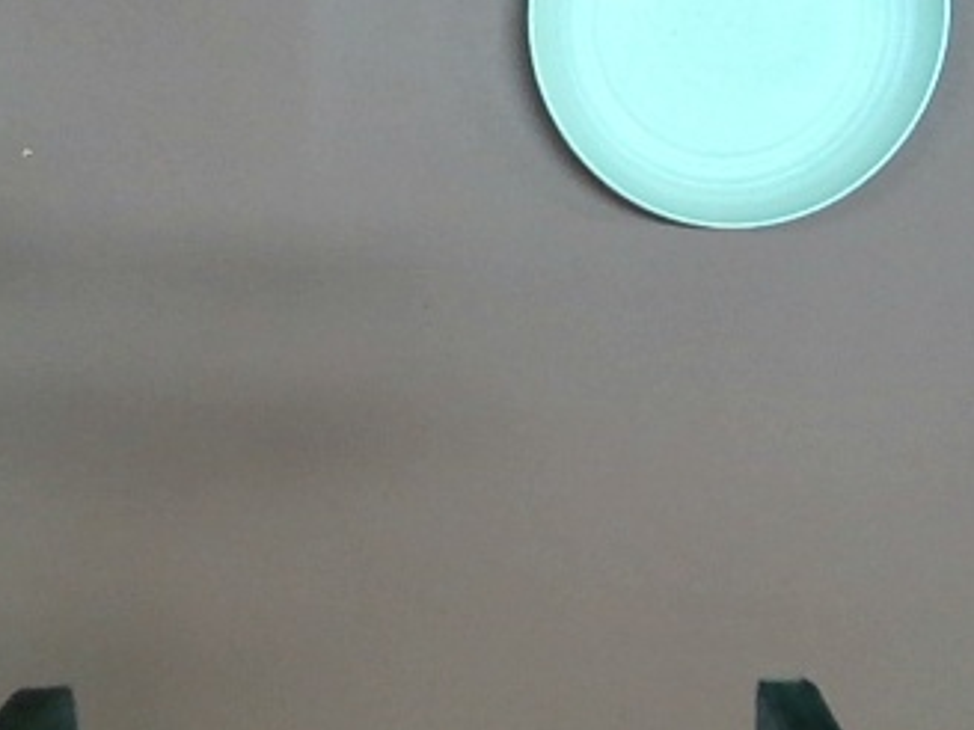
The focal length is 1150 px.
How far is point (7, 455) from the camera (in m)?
0.65
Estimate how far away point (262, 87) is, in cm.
62.6
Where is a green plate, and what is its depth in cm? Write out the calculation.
Position in the image: (740, 13)
Edge pixels: (527, 13), (951, 13)
Size in pixels = 951 - 527 = 424 px
Actual size ≈ 22.8 cm
Distance from the camera = focal length × actual size / size in pixels = 1150 × 22.8 / 424 = 61.8 cm
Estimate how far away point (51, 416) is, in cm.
65.0
